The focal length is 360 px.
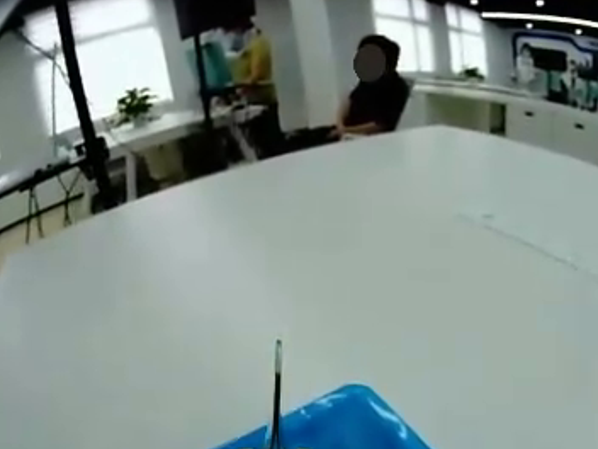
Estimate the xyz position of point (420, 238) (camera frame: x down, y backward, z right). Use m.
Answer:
(0.013, -0.375, 0.132)

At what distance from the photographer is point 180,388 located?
21.1cm

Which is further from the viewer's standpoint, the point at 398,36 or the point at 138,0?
the point at 398,36

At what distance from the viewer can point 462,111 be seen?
10.176ft

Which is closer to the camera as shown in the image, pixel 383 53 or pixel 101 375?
pixel 101 375

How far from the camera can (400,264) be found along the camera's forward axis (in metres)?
0.329

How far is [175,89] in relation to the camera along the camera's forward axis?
3865 millimetres

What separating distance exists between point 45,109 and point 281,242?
4057 mm

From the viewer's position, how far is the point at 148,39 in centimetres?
351.6

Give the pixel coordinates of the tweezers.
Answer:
(276,388)

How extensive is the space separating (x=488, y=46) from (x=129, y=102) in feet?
21.260

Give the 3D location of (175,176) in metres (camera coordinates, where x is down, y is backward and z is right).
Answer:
(-0.417, -2.805, -0.997)

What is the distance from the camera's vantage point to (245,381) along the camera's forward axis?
215 millimetres

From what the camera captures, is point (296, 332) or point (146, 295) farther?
point (146, 295)

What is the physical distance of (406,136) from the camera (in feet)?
2.924

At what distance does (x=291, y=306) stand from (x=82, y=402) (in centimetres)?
18.1

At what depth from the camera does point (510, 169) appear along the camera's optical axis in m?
0.602

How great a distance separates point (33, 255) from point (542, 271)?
0.688 metres
